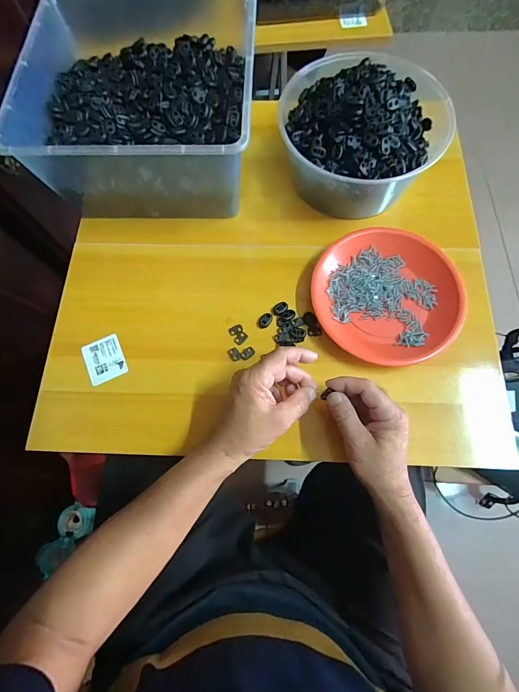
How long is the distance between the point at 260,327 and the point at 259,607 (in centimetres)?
32.3

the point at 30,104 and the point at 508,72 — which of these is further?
the point at 508,72

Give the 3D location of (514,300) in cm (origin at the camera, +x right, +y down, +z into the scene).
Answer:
(79.9, -14.3, 105.3)

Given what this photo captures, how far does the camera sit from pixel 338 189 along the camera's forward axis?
450 millimetres

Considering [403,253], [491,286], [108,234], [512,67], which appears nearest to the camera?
[403,253]

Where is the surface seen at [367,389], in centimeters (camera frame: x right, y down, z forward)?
(11.4, 4.6, 35.6)

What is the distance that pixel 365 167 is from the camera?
1.423 feet

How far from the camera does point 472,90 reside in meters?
1.45

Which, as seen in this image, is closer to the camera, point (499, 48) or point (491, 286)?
point (491, 286)

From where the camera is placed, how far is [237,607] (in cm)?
37.1

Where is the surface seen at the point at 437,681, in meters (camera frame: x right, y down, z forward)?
(0.157, 0.295, 0.298)

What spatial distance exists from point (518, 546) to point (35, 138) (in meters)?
1.11

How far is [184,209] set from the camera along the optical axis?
0.50m

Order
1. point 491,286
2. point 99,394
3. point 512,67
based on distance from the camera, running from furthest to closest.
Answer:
point 512,67, point 491,286, point 99,394

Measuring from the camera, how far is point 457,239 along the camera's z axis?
0.51m

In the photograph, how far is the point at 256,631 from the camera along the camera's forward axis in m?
0.34

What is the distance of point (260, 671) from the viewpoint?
284mm

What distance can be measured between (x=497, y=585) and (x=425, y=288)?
0.72 m

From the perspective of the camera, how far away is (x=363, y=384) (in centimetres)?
36.0

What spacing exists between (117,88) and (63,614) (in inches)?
25.61

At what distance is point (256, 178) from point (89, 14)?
1.228 feet

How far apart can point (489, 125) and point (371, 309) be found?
151.9 cm

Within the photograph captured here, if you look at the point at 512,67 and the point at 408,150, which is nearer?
the point at 408,150
